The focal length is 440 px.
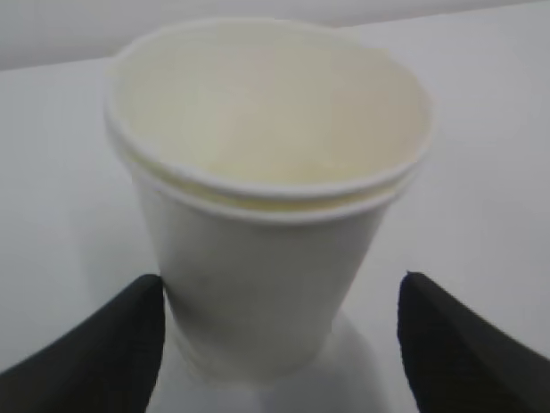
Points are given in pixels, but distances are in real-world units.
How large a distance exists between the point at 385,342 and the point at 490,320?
0.133 feet

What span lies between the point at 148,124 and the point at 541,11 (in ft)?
1.589

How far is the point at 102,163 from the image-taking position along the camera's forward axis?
0.205 metres

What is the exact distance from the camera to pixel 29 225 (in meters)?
0.174

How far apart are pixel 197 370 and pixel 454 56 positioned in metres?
0.301

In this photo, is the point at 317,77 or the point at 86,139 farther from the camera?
the point at 86,139

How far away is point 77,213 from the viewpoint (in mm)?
180

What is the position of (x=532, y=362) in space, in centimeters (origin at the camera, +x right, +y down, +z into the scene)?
(4.4, 2.7, 7.7)

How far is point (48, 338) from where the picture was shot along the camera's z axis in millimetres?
139

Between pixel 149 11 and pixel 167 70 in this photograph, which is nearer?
pixel 167 70

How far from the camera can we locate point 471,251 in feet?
0.596

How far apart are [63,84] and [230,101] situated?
0.182 metres

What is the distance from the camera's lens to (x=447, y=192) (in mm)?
209

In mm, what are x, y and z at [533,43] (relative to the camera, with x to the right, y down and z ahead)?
(216, -137, 366)

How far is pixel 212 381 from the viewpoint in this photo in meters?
0.133

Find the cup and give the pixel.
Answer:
(266, 214)

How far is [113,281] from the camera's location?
157mm

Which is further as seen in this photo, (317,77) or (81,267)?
(81,267)
